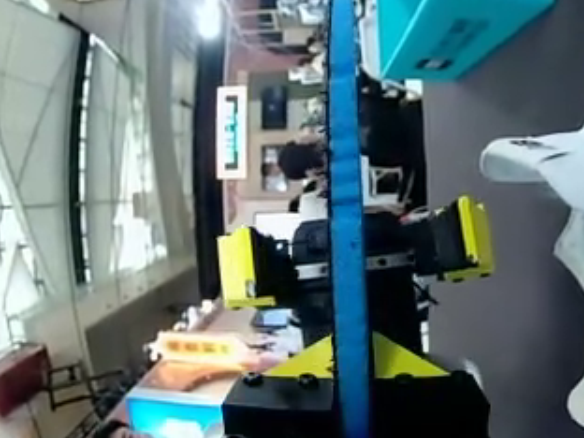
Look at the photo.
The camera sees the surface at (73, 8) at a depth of 564.8 cm.
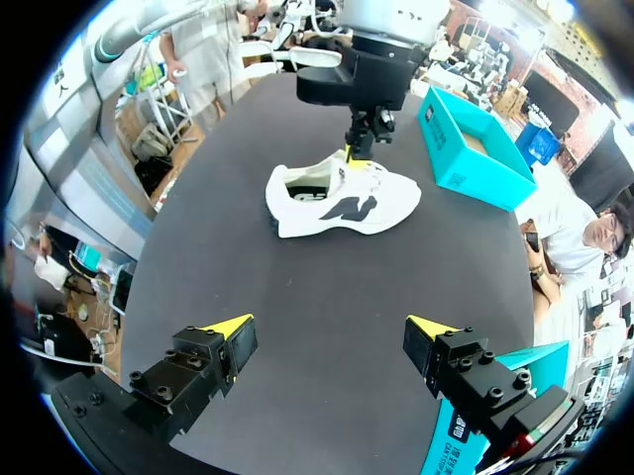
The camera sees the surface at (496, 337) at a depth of 31.1 cm.
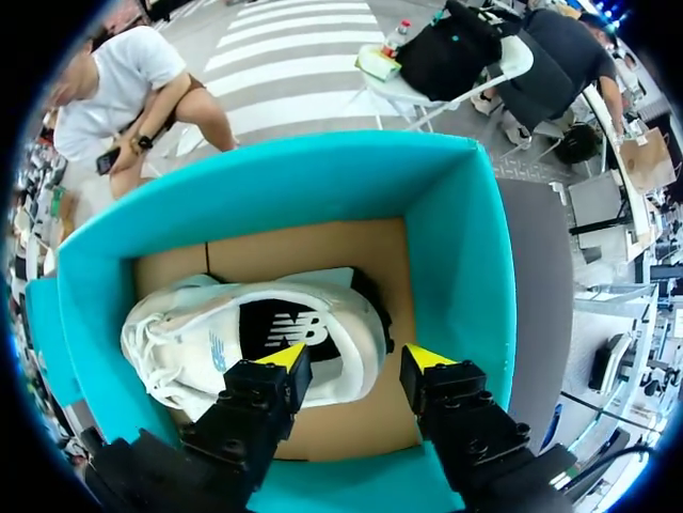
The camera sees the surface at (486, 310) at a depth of 10.4 cm.
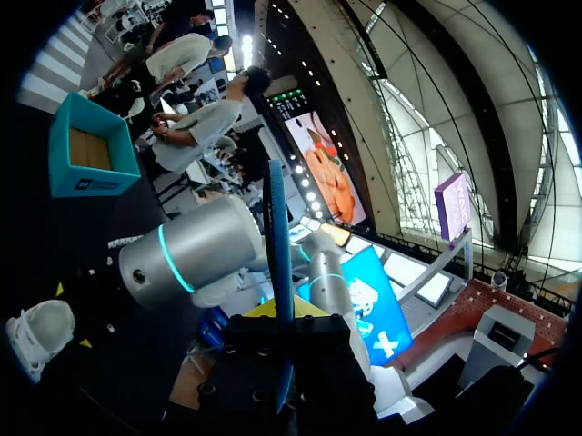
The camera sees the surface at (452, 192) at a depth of 144.9 cm.
